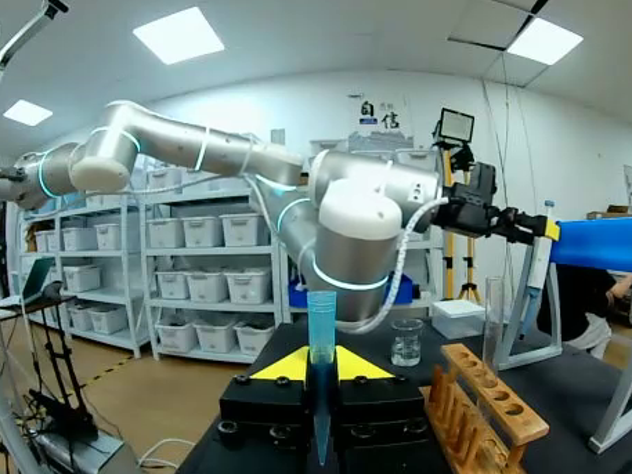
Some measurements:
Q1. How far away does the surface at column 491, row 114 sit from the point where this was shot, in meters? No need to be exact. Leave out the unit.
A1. 2.38

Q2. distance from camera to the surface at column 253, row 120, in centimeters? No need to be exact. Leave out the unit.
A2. 261

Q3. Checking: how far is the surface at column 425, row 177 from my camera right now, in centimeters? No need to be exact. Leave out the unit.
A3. 39

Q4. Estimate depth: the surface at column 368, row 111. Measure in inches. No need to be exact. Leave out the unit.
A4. 99

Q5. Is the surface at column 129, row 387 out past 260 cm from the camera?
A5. no

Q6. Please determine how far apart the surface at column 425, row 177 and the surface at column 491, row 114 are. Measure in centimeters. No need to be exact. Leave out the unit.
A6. 282

